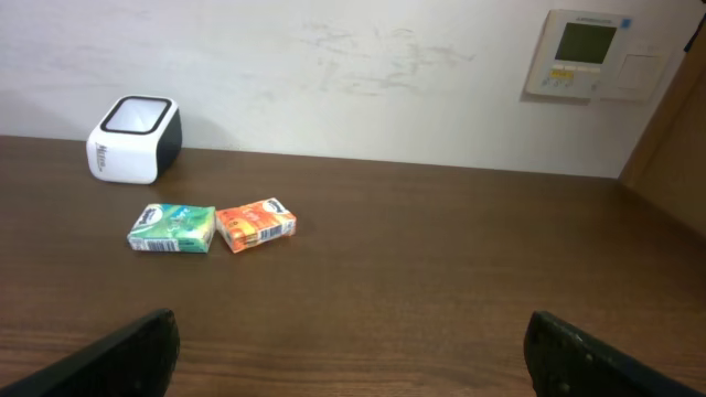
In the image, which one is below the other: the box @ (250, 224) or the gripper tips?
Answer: The gripper tips.
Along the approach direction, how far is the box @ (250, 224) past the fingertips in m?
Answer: Approx. 0.266 m.
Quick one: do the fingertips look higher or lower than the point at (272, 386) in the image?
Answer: Higher.
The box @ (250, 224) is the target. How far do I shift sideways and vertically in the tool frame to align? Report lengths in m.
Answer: Left: 0.108 m / down: 0.116 m.
